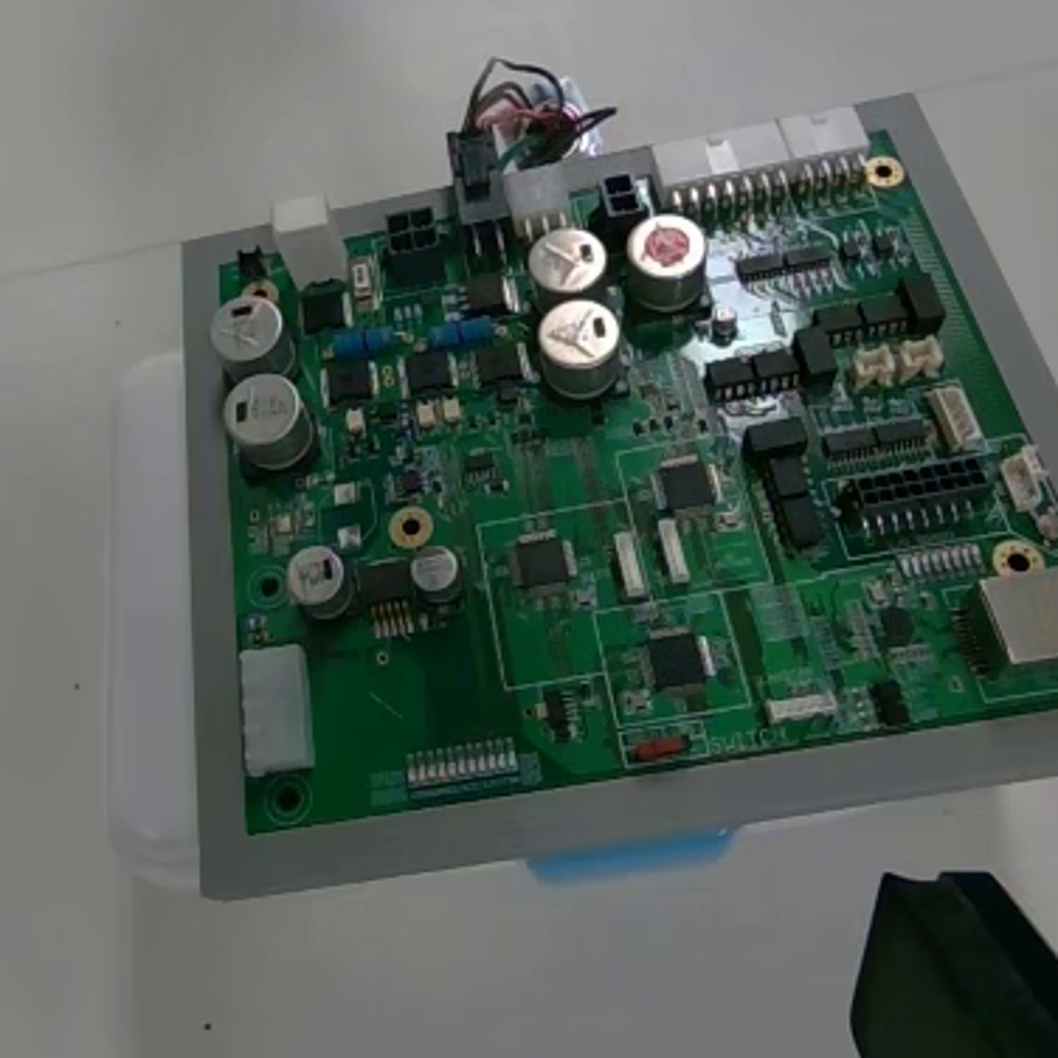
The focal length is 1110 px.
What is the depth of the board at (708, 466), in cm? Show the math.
Actual size ≈ 17.2 cm
Endpoints: (232, 551), (1016, 412)
Size in the image = √((1016 - 232)² + (551 - 412)²) = 796 px
Distance = focal length · actual size / size in the image = 1110 · 17.2 / 796 = 24.0 cm
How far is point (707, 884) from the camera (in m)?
0.329
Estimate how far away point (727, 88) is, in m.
0.473
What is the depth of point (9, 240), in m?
0.502
